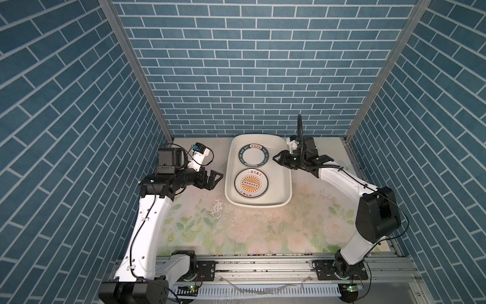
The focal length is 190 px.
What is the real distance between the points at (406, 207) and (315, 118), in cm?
63.8
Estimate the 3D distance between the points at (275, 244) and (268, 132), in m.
0.692
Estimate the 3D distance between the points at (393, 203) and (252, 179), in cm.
64.1
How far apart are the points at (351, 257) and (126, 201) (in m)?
0.927
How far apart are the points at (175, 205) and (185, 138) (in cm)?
49.5
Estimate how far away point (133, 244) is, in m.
0.401
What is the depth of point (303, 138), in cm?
71.4
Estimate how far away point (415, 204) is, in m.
0.762
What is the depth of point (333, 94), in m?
1.030
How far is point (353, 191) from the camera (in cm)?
52.4
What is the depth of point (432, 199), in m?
0.689
